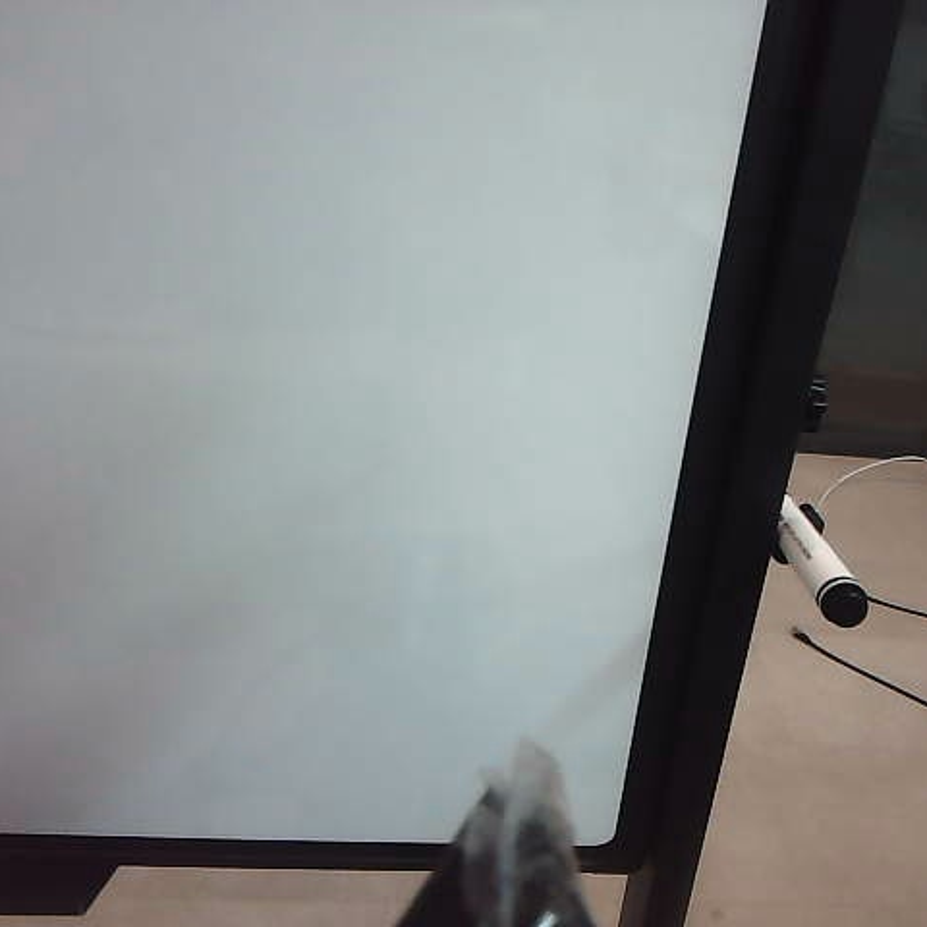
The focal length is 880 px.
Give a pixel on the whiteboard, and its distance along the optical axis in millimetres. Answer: <331, 387>, 298 millimetres
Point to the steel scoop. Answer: This image doesn't seem to have a steel scoop in it.
